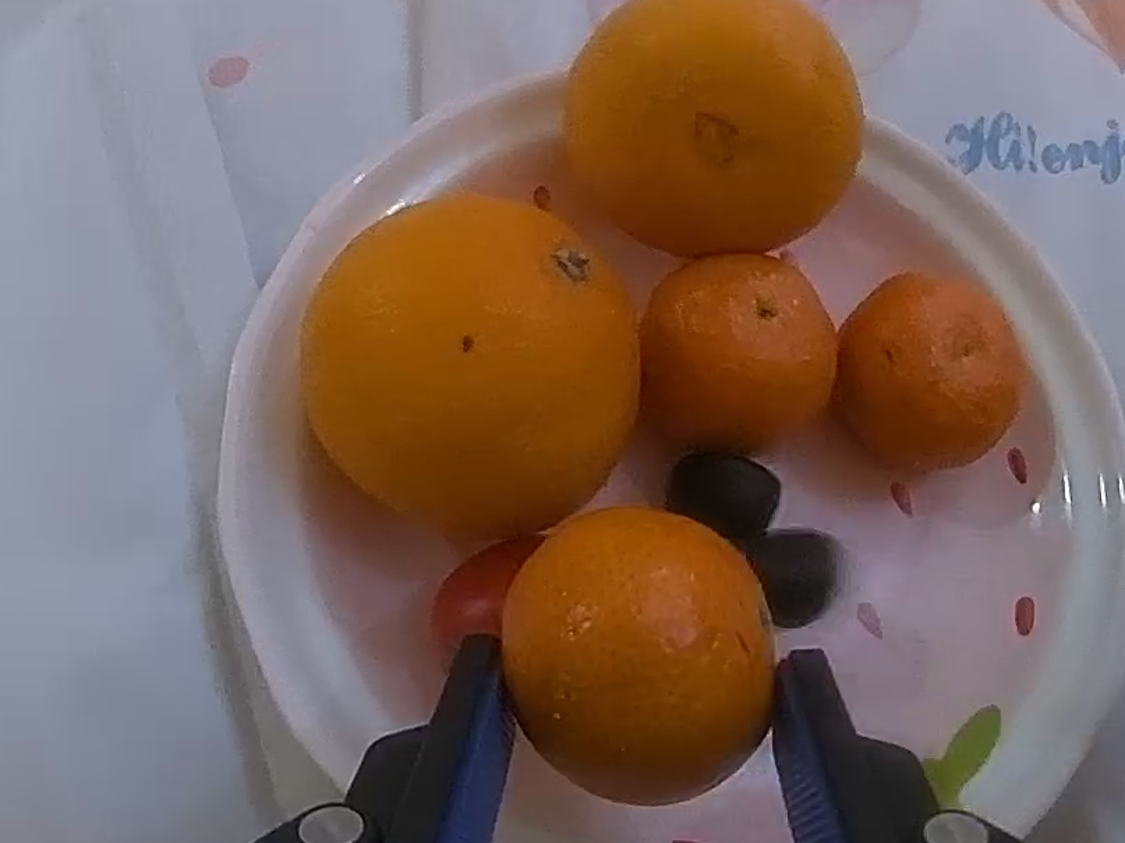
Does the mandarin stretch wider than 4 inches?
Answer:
No.
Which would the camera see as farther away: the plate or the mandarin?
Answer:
The plate.
